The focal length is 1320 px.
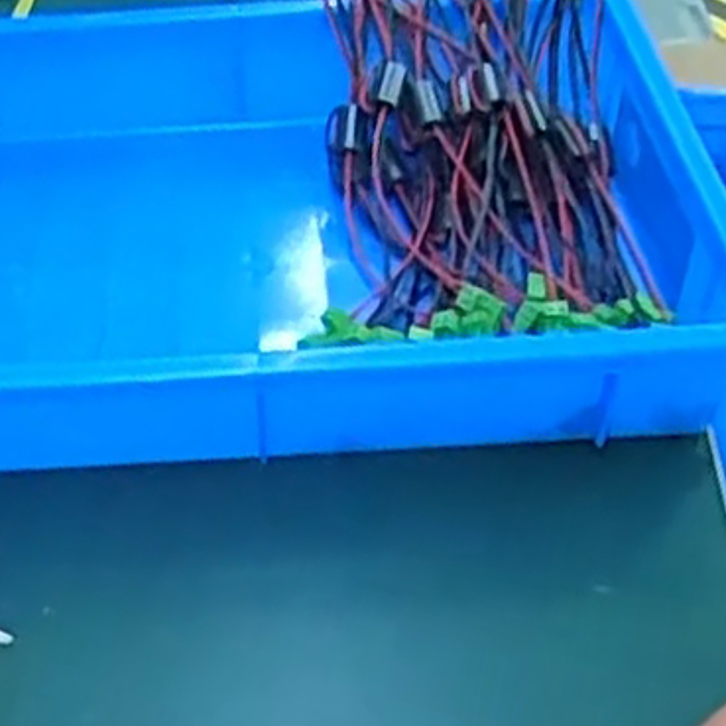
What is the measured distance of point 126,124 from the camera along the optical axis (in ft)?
2.46

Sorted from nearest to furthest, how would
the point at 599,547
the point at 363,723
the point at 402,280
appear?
1. the point at 363,723
2. the point at 599,547
3. the point at 402,280

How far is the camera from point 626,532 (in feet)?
1.89

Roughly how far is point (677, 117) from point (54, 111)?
1.127ft

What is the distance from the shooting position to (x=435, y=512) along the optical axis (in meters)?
0.58

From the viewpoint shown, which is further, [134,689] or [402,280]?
[402,280]

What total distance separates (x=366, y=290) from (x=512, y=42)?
17.6cm

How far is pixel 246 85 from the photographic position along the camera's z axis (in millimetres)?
733

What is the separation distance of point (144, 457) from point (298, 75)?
25.5 cm

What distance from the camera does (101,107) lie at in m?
0.74

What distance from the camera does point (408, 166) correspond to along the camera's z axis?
0.71m

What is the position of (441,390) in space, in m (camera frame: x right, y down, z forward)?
(0.032, 0.011, 0.560)

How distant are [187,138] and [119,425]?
9.99 inches

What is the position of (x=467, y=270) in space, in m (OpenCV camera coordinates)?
(0.052, -0.047, 0.670)

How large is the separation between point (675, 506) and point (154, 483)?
226mm

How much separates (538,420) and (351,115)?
0.22 metres

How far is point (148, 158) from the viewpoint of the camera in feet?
2.47

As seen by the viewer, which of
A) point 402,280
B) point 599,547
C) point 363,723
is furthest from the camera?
point 402,280

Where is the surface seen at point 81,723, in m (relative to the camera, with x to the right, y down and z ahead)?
(-0.108, 0.137, 0.508)

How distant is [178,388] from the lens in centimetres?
53.3

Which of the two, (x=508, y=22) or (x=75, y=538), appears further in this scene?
(x=508, y=22)

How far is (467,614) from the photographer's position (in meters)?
0.55

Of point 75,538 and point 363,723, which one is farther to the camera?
point 75,538
